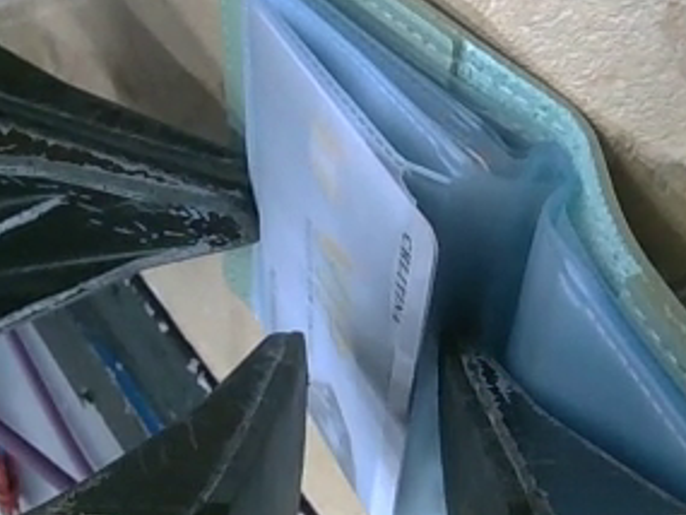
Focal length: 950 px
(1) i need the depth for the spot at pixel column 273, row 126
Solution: Relative to the camera, the spot at pixel column 273, row 126 sits at a depth of 15.5 centimeters.
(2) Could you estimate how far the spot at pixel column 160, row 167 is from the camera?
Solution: Seen from the camera, the spot at pixel column 160, row 167 lies at a depth of 17.5 centimeters.
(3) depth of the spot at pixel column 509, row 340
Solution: Seen from the camera, the spot at pixel column 509, row 340 lies at a depth of 13.7 centimeters.
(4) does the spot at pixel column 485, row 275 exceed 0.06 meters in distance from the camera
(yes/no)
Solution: Yes
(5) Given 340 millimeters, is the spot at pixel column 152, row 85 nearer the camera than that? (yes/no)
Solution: Yes
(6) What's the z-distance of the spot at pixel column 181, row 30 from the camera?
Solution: The z-distance from the camera to the spot at pixel column 181, row 30 is 20.2 centimeters.
